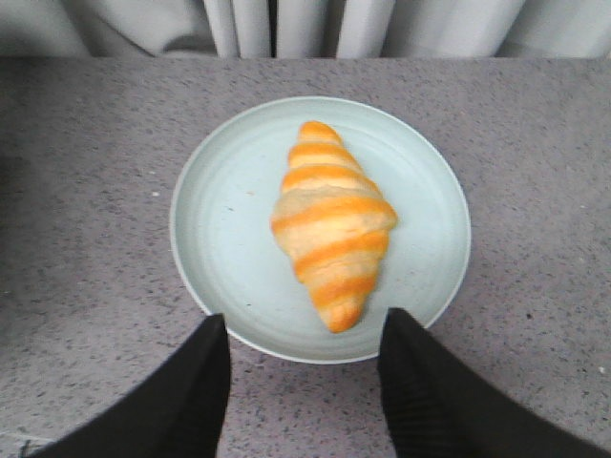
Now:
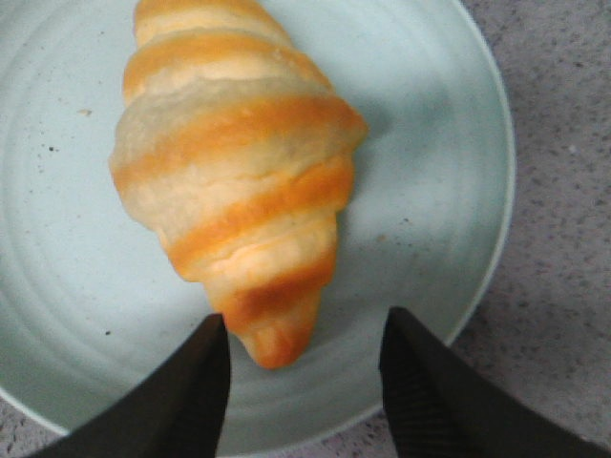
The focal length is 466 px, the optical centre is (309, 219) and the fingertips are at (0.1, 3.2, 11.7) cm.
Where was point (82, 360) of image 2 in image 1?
[236, 314]
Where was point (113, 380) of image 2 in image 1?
[250, 326]
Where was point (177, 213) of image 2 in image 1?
[306, 242]
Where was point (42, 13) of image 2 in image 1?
[237, 142]
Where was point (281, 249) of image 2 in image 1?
[352, 267]
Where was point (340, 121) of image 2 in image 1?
[387, 213]
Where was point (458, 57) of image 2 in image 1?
[447, 195]
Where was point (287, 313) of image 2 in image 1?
[350, 300]
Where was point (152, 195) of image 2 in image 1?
[296, 233]
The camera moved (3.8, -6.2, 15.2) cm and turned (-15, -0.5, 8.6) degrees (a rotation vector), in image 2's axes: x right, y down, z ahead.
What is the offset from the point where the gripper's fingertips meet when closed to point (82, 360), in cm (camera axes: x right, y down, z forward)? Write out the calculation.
In image 1: (236, 314)
Lens distortion: small
Without the rotation = (236, 314) rotated by (15, 0.5, -8.6) degrees = (247, 200)
Disparity in x = 247 - 82 = 165 px
Pixels from centre = 247 - 309 = -62 px
Depth = (focal length × move right - pixels from centre × move ahead) / disparity = (466 × 3.8 - (-62) × 15.2) / 165 = (1770.8 - (-942.4)) / 165 = 2713.2 / 165 = 16.4 cm
Right of the camera = (x - centre x) × depth / focal length = (82 - 309) × 16.4 / 466 = -8.0 cm
Down from the camera = (y - centre y) × depth / focal length = (360 - 219) × 16.4 / 466 = 5.0 cm
Offset = (right, down, depth) - fingertips = (-8.0, 5.0, 16.4) - (0.1, 3.2, 11.7) = (-8.1, 1.8, 4.7) cm
Between the fingers? no
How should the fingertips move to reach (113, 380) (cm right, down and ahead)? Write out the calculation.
In image 1: (250, 326)
Lens distortion: small
Without the rotation = (250, 326) rotated by (15, 0.5, -8.6) degrees = (263, 210)
Disparity in y = 210 - 380 = -170 px
Pixels from centre = 210 - 219 = -9 px
Depth = (focal length × move down - pixels from centre × move ahead) / disparity = (466 × (-6.2) - (-9) × 15.2) / (-170) = (-2889.2 - (-136.8)) / (-170) = -2752.4 / (-170) = 16.2 cm
Right of the camera = (x - centre x) × depth / focal length = (113 - 309) × 16.2 / 466 = -6.8 cm
Down from the camera = (y - centre y) × depth / focal length = (380 - 219) × 16.2 / 466 = 5.6 cm
Offset = (right, down, depth) - fingertips = (-6.8, 5.6, 16.2) - (0.1, 3.2, 11.7) = (-6.9, 2.4, 4.5) cm
Between the fingers? no
